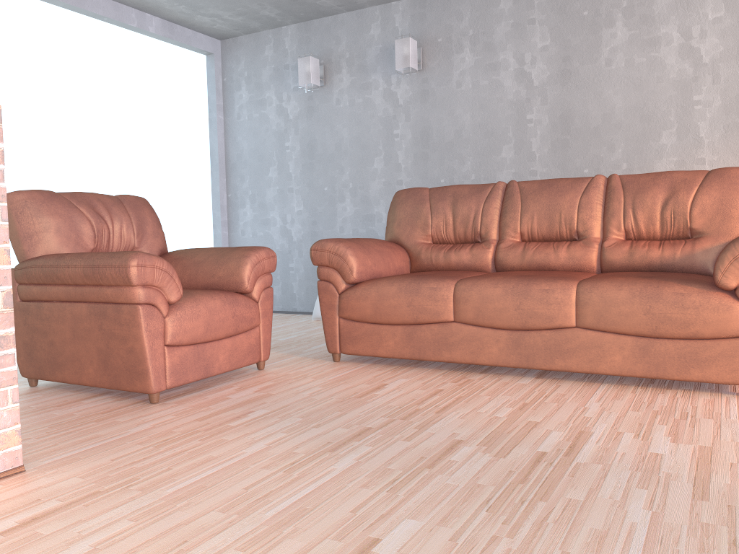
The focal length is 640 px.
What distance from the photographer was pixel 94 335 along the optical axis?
2.65m

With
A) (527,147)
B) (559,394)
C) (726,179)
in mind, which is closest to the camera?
(559,394)

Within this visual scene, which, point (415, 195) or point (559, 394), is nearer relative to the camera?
point (559, 394)

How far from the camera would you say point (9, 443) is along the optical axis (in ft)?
6.02

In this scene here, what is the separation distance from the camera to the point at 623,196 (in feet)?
10.9

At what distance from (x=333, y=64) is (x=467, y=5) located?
3.89 feet

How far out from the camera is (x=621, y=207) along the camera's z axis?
3304 millimetres

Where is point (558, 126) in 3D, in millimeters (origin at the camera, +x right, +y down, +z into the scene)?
(1304, -1040, 4423)

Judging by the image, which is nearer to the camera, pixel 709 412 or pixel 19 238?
pixel 709 412

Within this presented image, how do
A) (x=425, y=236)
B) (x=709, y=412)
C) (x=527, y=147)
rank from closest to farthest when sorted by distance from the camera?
(x=709, y=412) → (x=425, y=236) → (x=527, y=147)

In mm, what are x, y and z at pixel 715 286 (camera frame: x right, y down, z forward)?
(1388, 36, 2567)

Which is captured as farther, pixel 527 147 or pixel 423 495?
pixel 527 147

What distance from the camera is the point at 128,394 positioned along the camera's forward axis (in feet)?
9.12

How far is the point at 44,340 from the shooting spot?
2.82m

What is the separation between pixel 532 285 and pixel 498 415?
29.4 inches

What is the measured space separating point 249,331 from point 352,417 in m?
0.96

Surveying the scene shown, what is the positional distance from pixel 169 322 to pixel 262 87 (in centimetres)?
352

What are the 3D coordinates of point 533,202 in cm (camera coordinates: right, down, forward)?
(91, -41, 353)

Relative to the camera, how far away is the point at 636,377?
9.40ft

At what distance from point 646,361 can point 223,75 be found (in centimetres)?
459

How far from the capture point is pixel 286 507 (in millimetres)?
1576

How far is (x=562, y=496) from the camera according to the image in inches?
62.9

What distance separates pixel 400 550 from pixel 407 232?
267 cm
